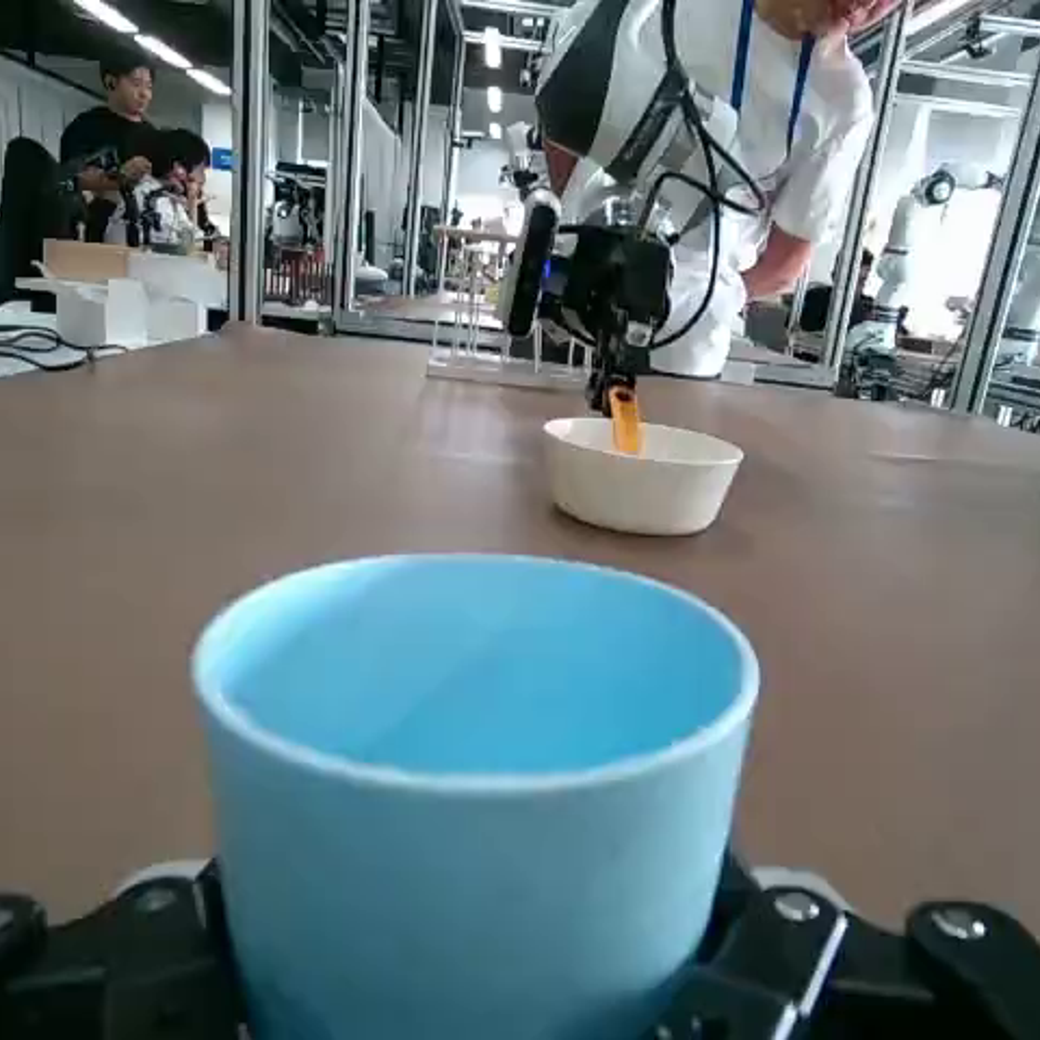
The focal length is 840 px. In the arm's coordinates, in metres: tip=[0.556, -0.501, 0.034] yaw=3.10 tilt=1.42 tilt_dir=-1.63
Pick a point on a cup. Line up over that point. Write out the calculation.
Cup: pixel (475, 794)
Where the gripper would land: (476, 970)
Offset right in the picture ≈ 0.000 m
Offset up in the picture ≈ -0.071 m (measured parallel to the ground, though from here the point appears above the landing spot)
Picture right, in the arm's axes = (cos(yaw), sin(yaw)) = (cos(3.10), sin(3.10)) = (-0.999, 0.042)
Picture up, in the arm's axes = (-sin(yaw), cos(yaw)) = (-0.042, -0.999)
Move = offset right × picture right + offset up × picture up = 0.000 × (-0.999, 0.042) + (-0.071) × (-0.042, -0.999) = (0.003, 0.071) m
Goal = tip + move = (0.556, -0.501) + (0.003, 0.071) = (0.559, -0.430) m
Distance to move = √(0.003² + 0.071²) = 0.071 m
Lined up already (within 0.02 m)? 0.071 ≥ 0.02, so no
